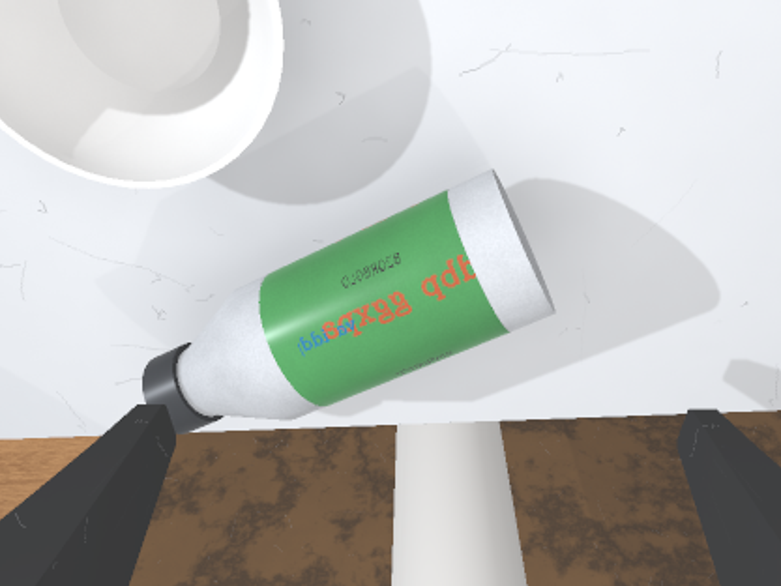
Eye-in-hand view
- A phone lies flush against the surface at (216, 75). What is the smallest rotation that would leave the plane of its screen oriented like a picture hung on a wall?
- About 53°
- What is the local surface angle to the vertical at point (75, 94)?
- About 49°
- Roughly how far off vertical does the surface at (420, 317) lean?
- About 81°
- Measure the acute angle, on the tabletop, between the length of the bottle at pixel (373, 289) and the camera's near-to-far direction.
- About 59°
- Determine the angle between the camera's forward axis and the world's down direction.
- About 32°
